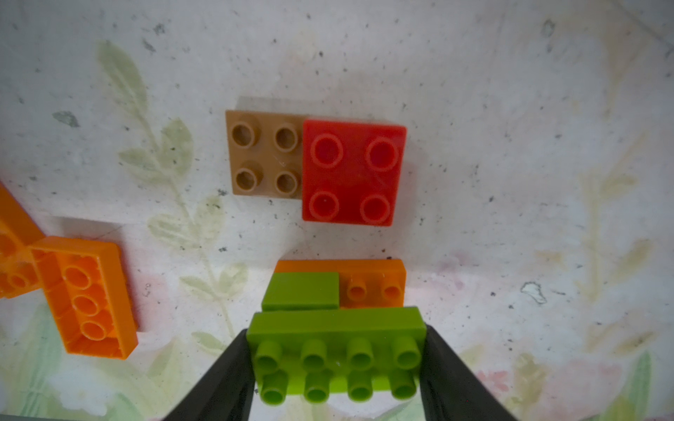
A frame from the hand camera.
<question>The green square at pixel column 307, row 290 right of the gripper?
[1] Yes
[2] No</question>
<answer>2</answer>
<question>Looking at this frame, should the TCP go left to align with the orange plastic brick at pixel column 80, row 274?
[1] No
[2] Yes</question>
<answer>2</answer>
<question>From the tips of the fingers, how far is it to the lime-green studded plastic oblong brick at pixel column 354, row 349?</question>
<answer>1.7 centimetres</answer>
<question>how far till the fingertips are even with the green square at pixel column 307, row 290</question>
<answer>1.3 centimetres</answer>
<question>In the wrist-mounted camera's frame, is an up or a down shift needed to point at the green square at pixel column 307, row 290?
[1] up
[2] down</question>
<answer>1</answer>
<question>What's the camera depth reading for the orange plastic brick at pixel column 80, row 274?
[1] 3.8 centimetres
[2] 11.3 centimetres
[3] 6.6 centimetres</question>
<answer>2</answer>
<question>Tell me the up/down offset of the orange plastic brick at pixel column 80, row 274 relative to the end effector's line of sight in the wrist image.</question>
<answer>up: 1.0 centimetres</answer>
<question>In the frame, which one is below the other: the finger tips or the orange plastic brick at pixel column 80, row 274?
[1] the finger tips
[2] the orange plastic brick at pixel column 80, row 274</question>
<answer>1</answer>
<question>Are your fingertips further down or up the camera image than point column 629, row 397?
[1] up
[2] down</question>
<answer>1</answer>
